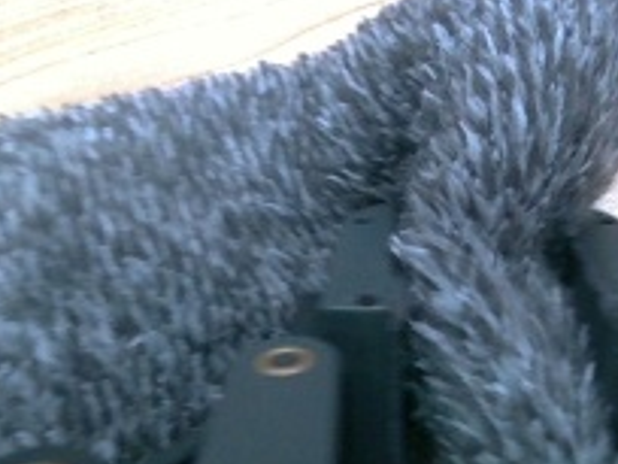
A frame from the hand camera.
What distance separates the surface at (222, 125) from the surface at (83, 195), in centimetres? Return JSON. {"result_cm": 2.6}
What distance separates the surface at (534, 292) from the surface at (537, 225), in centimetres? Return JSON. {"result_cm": 1.1}
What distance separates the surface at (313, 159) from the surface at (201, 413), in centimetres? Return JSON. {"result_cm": 4.6}
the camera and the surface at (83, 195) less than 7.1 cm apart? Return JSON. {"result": false}
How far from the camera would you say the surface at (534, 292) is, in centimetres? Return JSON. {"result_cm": 8.6}
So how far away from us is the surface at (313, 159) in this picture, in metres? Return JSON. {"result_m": 0.118}
